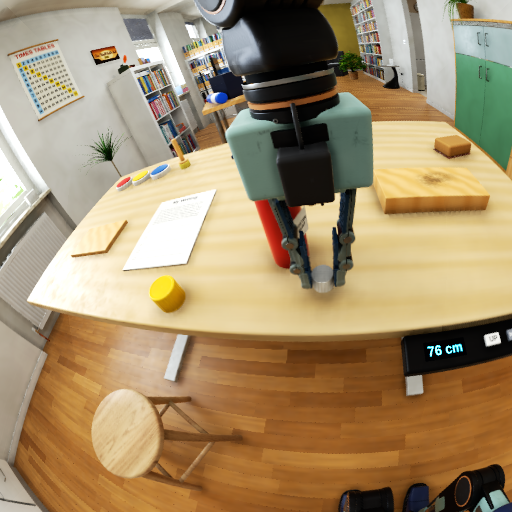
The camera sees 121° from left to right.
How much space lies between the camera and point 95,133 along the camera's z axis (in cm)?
195.4

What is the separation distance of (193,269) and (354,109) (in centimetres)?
35.4

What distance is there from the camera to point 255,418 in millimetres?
846

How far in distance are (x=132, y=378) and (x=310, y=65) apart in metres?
1.455

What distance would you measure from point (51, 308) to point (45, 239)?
1649 mm

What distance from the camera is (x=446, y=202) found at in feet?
1.052

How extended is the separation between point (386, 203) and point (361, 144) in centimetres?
26.7

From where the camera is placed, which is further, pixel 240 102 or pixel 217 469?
pixel 240 102

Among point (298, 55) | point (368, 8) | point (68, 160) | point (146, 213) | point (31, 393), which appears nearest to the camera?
point (298, 55)

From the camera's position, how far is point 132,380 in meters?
1.096

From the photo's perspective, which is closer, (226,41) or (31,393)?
(226,41)

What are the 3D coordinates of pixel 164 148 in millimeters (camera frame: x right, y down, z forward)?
(-1106, -1299, 2601)

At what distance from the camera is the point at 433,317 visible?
0.234 metres

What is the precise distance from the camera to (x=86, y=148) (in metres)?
1.872

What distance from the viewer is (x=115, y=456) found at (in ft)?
1.465

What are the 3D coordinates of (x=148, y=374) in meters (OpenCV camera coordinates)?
(-0.573, 0.632, 1.104)

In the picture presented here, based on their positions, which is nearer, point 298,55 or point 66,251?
point 298,55

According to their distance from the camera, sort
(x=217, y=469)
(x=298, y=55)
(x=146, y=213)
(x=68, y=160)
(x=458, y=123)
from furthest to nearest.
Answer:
(x=458, y=123)
(x=68, y=160)
(x=217, y=469)
(x=146, y=213)
(x=298, y=55)

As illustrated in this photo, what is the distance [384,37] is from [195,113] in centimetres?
459.9

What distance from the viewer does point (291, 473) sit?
0.649 m

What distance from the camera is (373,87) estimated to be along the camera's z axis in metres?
4.014

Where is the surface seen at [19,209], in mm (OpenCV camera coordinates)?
(-2042, -401, 1363)

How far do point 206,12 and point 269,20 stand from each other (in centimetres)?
4.7
